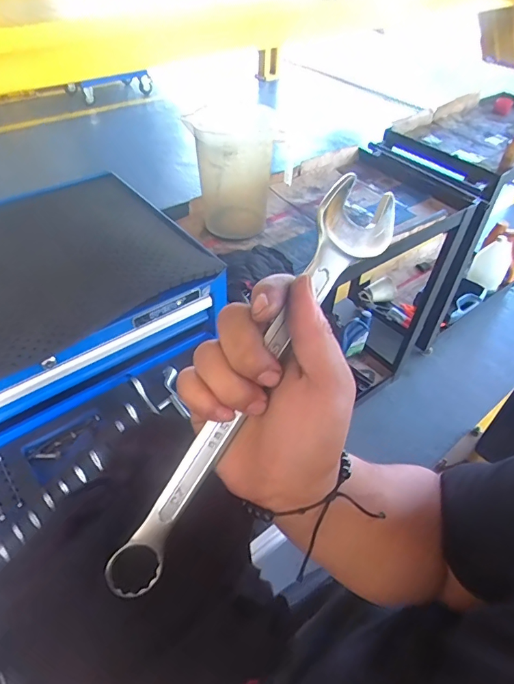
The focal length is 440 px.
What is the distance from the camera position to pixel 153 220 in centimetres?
87.8

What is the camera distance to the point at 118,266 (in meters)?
0.743

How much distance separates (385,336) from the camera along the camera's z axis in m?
1.869

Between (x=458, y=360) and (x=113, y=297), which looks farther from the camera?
(x=458, y=360)

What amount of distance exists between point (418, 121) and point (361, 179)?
17.17 inches

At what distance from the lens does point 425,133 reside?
1.555m

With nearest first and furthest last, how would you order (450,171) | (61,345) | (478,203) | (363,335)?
1. (61,345)
2. (478,203)
3. (450,171)
4. (363,335)

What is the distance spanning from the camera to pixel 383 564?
312mm

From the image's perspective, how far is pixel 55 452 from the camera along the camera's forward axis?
0.727 meters

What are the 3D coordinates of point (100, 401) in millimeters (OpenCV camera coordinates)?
(-280, 106, 792)

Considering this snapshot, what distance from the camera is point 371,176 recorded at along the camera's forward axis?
136.8cm

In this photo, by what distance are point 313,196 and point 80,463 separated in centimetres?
96.0

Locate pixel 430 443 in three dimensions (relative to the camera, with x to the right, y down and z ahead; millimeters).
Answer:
(719, 421, 1832)

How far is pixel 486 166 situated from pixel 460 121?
0.330m

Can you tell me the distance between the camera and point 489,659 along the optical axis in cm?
23.5

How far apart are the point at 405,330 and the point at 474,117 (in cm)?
87.8

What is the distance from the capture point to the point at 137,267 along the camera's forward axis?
74.6 cm

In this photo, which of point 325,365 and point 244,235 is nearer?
point 325,365

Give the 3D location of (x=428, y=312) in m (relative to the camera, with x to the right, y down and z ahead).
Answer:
(0.708, -0.123, 1.820)

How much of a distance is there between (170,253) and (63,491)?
16.72 inches

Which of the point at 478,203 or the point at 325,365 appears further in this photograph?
the point at 478,203

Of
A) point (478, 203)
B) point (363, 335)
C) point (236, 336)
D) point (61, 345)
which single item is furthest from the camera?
point (363, 335)

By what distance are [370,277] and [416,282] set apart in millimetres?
220
